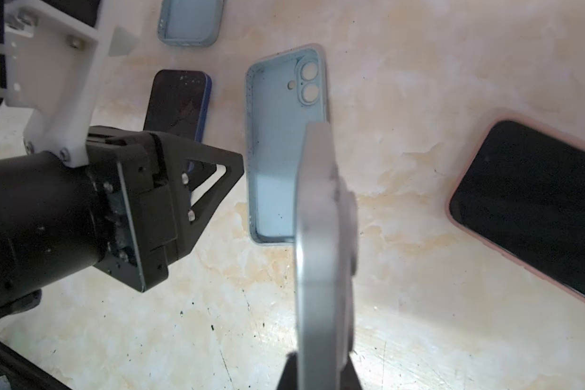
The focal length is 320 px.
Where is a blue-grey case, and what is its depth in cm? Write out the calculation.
Pixel: (282, 110)
Endpoints: (286, 52), (286, 243)
Span in the image = 243 - 52 = 191 px
Physical span ≈ 15.2 cm
Depth = focal length * physical span / span in the image = 320 * 15.2 / 191 = 25.5 cm
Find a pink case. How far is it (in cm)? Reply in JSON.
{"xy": [502, 114], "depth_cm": 21.2}
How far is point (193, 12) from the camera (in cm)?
32.3
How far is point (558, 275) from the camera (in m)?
0.185
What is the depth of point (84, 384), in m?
0.339
